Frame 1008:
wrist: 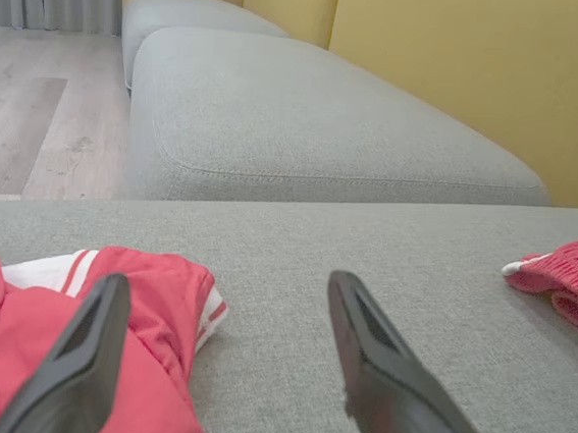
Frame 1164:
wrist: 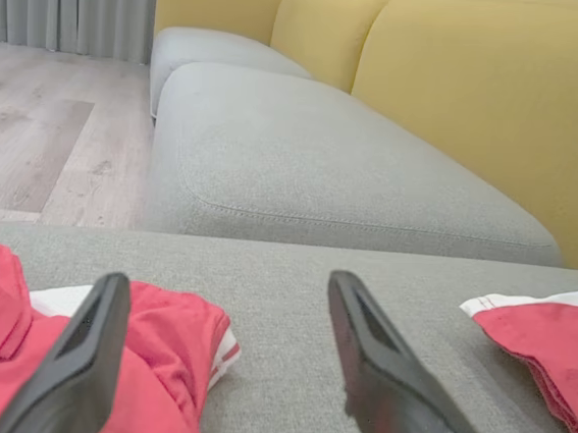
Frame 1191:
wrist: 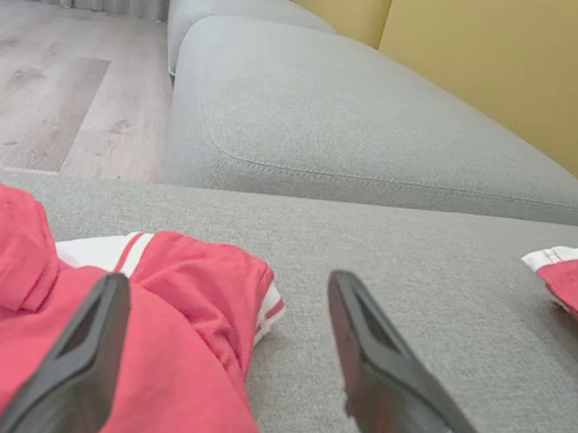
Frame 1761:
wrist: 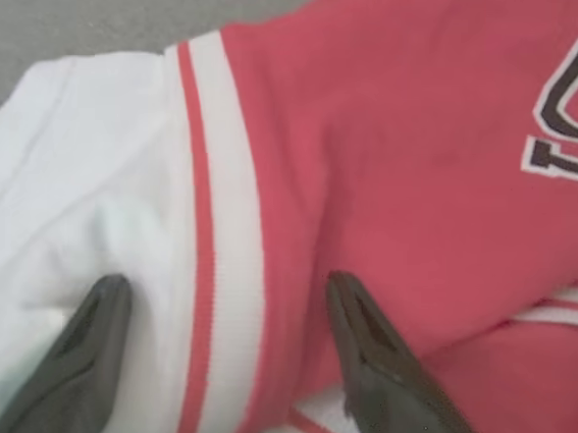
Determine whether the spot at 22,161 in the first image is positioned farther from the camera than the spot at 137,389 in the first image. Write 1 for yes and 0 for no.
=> 1
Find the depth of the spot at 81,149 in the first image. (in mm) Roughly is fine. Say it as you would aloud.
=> One thousand four hundred thirty-seven millimetres.
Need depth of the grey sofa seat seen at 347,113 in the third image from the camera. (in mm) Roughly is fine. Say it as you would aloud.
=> Six hundred ninety-seven millimetres.
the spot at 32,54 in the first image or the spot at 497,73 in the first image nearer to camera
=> The spot at 497,73 in the first image.
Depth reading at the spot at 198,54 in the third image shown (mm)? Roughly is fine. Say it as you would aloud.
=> One thousand twenty-eight millimetres.
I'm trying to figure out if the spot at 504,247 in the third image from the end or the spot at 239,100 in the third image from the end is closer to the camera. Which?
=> The spot at 504,247 in the third image from the end.
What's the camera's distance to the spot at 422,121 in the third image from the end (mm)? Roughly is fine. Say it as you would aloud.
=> One thousand two hundred forty-nine millimetres.
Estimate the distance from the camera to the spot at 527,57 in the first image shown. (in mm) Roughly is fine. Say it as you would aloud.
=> Eight hundred seventy-two millimetres.
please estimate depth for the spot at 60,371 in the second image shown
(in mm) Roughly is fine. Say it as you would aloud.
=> Seventy millimetres.
